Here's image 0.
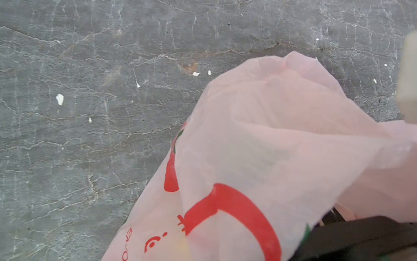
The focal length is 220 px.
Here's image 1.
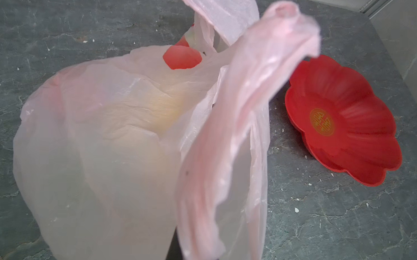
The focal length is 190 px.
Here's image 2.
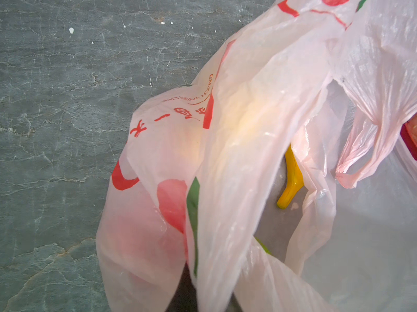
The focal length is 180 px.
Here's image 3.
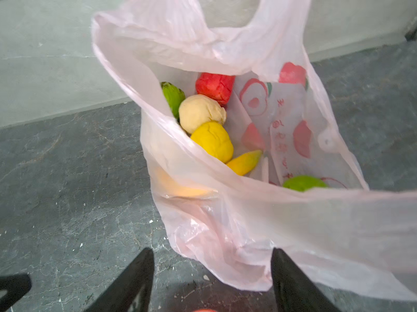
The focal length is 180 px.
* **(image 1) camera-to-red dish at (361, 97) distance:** 17.8 inches.
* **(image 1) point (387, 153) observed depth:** 15.8 inches.
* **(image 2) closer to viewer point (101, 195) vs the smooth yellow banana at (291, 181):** Point (101, 195).
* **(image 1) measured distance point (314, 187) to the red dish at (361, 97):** 9.3 inches.
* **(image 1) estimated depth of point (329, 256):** 13.3 inches.
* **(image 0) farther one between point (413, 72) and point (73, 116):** Point (73, 116).
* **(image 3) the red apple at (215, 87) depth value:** 12.3 inches.
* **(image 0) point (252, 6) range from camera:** 10.1 inches.
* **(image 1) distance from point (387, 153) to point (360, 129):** 2.5 inches.
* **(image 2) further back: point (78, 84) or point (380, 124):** Point (78, 84).
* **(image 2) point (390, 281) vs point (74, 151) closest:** Point (74, 151).
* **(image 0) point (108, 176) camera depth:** 7.8 inches.
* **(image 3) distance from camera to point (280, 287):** 3.3 inches.
